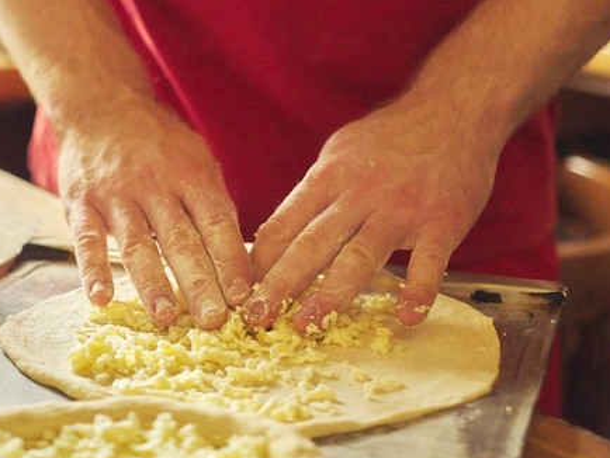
Operator: How long is the raw dough at (274, 373) physically?
(A) 1863 millimetres
(B) 542 millimetres
(C) 1004 millimetres
(D) 292 millimetres
Robot: (D)
